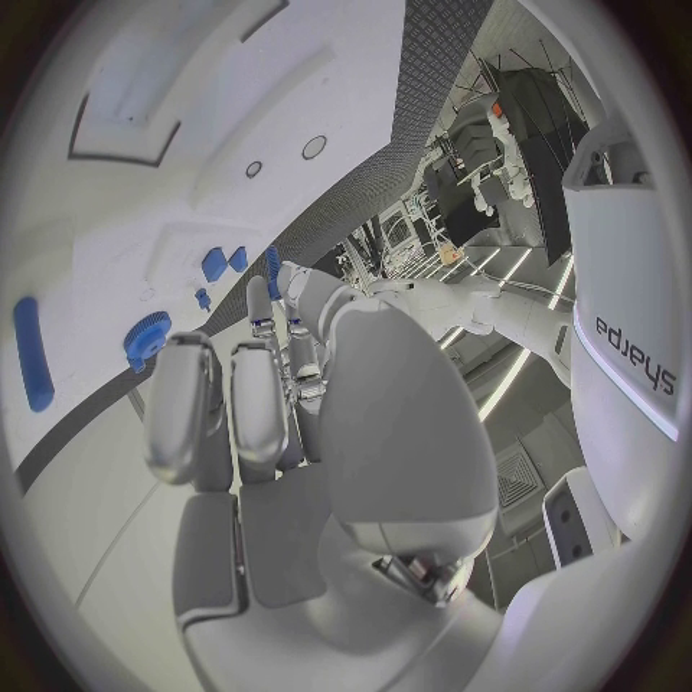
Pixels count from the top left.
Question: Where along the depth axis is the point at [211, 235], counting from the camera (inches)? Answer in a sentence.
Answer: I'd estimate 5.2 inches.

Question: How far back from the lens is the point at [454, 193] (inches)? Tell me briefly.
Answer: 93.4 inches.

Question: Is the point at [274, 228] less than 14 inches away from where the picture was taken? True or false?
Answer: True.

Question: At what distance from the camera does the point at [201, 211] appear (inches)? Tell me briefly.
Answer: About 4.0 inches.

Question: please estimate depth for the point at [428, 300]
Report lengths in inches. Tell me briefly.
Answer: 12.8 inches from the camera.

